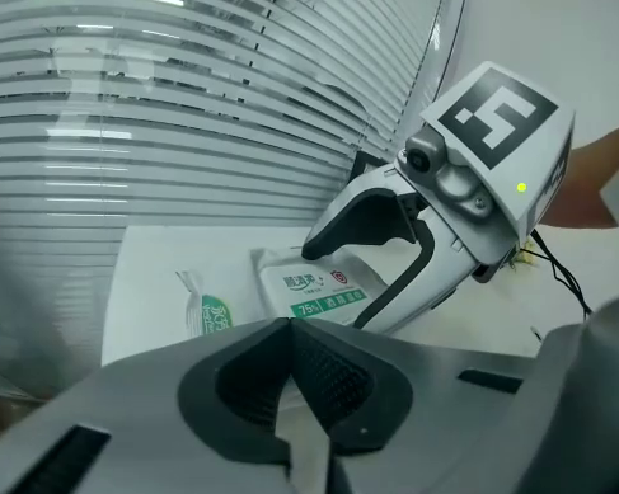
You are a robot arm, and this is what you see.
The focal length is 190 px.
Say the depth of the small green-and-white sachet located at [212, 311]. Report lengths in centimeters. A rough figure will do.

11 cm

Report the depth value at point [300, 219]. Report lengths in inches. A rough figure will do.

14 in

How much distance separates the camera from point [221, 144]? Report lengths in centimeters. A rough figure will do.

20 cm

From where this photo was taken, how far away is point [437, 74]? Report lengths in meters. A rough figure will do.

0.31 m

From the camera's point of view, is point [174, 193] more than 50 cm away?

no

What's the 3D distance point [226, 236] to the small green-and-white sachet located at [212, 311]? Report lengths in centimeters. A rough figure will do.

14 cm

